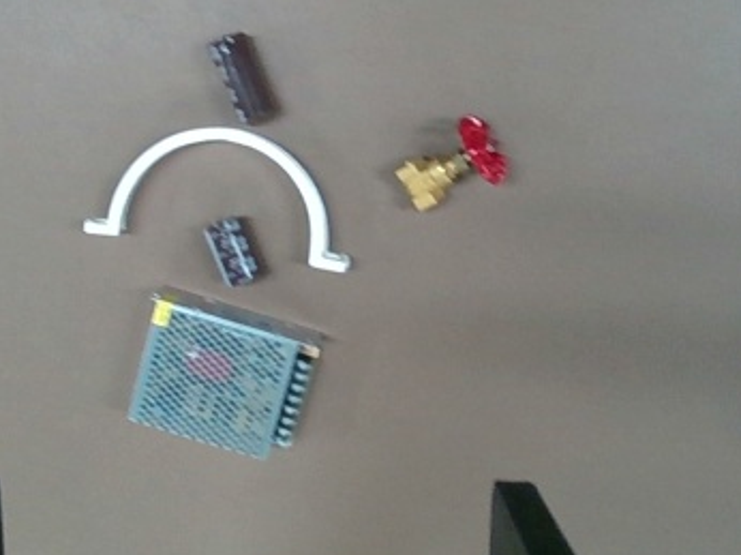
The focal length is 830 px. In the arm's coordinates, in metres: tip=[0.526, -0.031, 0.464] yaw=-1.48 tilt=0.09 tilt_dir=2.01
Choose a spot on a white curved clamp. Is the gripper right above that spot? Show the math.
White curved clamp: at (322, 258)
Going straight down, the gripper lands at: (340, 219)
Gap right in the image ≈ -0.013 m
Gap up in the image ≈ -0.026 m
Image right, in the arm's axes = (cos(yaw), sin(yaw)) = (cos(-1.48), sin(-1.48)) = (0.091, -0.996)
Image up, in the arm's axes = (-sin(yaw), cos(yaw)) = (0.996, 0.091)
Move = gap right · image right + gap up · image up = -0.013 · (0.091, -0.996) + (-0.026) · (0.996, 0.091) = (-0.027, 0.011) m
Target = tip + move = (0.526, -0.031) + (-0.027, 0.011) = (0.499, -0.020) m
Length of the move = √((-0.027)² + 0.011²) = 0.029 m
Lined up (within 0.02 m)? 0.029 ≥ 0.02, so no
